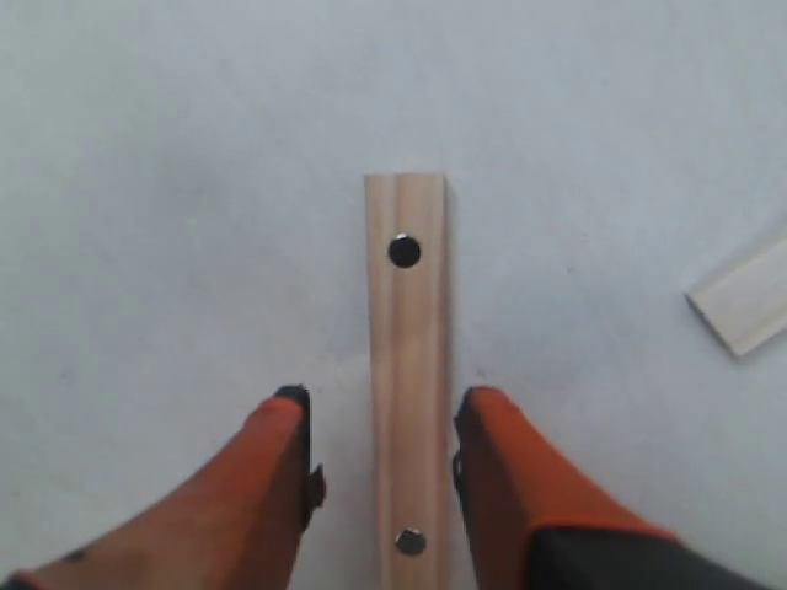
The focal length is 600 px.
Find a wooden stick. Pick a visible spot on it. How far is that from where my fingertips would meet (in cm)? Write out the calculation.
Where the fingertips would meet: pixel (389, 430), depth: about 12.0 cm
Wooden stick: pixel (406, 203), depth: about 13.7 cm
Forward = object depth - fingertip depth = 13.7 - 12.0 = 1.7 cm
Right of the fingertips: about 0.4 cm
Down from the fingertips: about -4.7 cm
Straight-line distance = sqrt(forward^2 + right^2 + down^2) = sqrt(1.7^2 + 0.4^2 + (-4.7)^2) = 5.0 cm
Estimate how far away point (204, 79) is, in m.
0.14
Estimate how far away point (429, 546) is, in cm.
15.2
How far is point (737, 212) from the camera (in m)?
0.14
